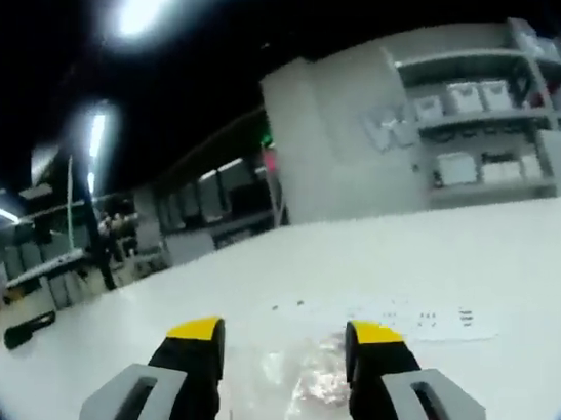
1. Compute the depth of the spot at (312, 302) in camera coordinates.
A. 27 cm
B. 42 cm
A
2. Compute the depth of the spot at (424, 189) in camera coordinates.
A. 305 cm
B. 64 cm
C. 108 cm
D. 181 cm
D
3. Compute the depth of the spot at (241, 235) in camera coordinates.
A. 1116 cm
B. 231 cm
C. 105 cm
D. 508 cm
B
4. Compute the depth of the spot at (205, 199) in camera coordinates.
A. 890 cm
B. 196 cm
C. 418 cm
C
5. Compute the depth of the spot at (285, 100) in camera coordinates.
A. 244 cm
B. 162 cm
A
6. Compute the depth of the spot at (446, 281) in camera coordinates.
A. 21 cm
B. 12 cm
A
